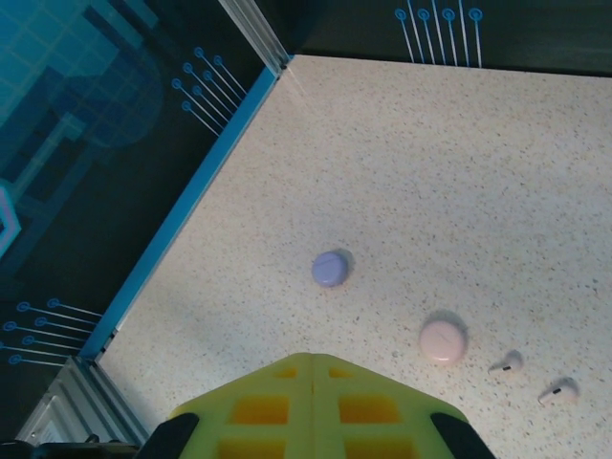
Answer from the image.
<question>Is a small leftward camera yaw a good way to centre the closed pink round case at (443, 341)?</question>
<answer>no</answer>
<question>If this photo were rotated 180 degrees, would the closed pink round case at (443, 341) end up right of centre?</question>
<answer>no</answer>
